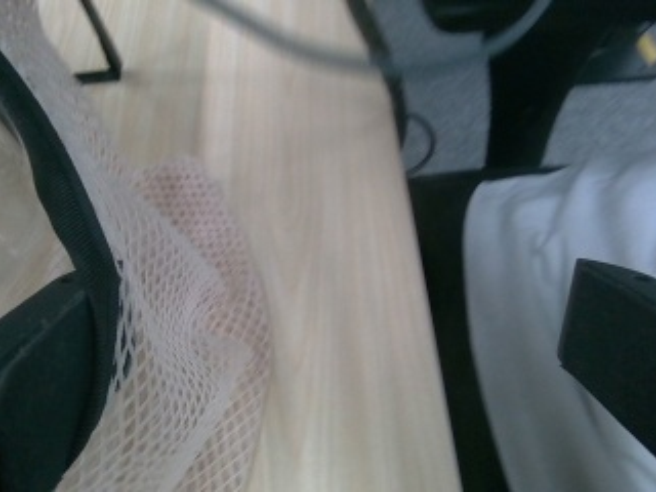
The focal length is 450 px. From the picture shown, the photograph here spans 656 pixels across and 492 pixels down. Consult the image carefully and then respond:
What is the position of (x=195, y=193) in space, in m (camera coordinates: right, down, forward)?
(-0.080, -0.031, 0.264)

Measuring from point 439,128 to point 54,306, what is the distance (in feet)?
3.823

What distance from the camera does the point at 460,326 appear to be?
293mm

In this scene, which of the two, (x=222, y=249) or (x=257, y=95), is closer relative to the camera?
(x=222, y=249)

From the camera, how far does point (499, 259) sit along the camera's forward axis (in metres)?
0.303

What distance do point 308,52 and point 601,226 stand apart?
0.235 metres

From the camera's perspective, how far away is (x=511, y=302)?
0.283 m

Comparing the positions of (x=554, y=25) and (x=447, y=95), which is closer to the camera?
(x=554, y=25)

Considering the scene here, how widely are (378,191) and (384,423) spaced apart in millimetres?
134

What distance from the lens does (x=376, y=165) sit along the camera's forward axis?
0.286m

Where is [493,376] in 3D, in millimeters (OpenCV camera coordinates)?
(96, 76, 265)

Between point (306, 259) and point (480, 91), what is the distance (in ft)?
3.653

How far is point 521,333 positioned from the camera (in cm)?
27.1

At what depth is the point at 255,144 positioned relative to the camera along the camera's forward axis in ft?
0.972

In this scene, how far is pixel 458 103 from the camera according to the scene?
117.8cm

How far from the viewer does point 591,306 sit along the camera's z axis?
0.086m
